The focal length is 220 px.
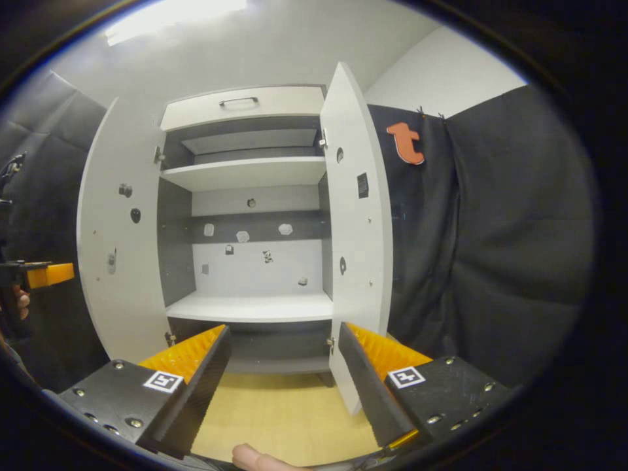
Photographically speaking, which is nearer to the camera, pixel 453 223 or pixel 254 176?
pixel 254 176

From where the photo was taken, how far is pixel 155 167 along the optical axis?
16.74 inches

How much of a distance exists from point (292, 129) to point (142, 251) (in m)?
0.588

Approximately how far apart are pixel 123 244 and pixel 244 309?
15.99 inches

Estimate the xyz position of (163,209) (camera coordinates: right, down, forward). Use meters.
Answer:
(-0.446, -0.095, 0.504)

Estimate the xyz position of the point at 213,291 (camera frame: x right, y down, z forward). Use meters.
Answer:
(-0.387, 0.250, 0.723)

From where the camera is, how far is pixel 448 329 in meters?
0.886

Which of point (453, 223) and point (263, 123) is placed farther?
point (453, 223)

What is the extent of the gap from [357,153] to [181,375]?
365 millimetres

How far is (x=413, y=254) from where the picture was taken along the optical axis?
907 millimetres

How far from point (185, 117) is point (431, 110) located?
4.589 ft

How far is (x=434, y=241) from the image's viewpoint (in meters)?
0.900

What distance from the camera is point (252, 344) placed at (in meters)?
0.674

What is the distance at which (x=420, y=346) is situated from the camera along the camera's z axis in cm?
95.1

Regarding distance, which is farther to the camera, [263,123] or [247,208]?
[247,208]

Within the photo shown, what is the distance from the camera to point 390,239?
10.28 inches

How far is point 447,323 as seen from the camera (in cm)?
89.8

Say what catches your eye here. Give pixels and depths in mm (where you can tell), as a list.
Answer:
- wooden table (282, 419)
- shoe cabinet (249, 228): 755 mm
